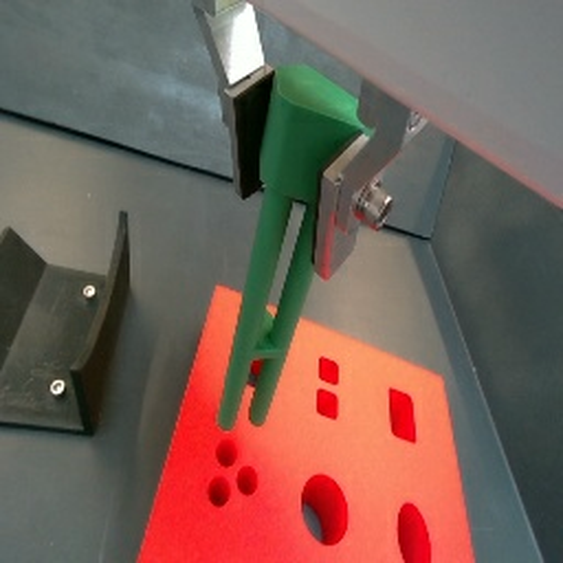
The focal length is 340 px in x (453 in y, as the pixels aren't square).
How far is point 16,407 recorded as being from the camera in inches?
10.11

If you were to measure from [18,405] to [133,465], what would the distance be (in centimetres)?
9.2

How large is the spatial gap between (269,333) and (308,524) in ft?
0.51

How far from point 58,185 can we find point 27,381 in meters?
0.19

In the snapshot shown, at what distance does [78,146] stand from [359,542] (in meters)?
0.45

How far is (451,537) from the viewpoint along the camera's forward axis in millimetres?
253

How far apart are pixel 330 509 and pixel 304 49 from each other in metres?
0.44

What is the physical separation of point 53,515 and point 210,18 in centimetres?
26.0

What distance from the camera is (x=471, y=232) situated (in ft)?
1.56

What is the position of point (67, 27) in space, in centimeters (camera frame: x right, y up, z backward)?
(-26.1, 23.9, -42.6)

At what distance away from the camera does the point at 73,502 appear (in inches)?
9.55

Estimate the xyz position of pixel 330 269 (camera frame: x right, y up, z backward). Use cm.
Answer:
(2.2, 0.4, -13.3)

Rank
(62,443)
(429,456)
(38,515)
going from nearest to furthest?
1. (38,515)
2. (62,443)
3. (429,456)

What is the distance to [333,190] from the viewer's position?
107 mm

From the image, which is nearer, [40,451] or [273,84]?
[273,84]

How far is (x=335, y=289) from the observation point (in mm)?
427

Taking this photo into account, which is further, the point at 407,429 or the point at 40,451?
the point at 407,429

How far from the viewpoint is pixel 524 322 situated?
38.6cm

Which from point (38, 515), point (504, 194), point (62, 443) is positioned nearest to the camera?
point (38, 515)

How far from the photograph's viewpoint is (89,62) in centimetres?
43.2

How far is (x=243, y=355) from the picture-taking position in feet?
0.57

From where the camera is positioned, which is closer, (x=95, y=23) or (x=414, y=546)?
(x=414, y=546)

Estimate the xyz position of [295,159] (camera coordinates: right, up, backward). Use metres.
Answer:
(0.007, 0.032, -0.121)
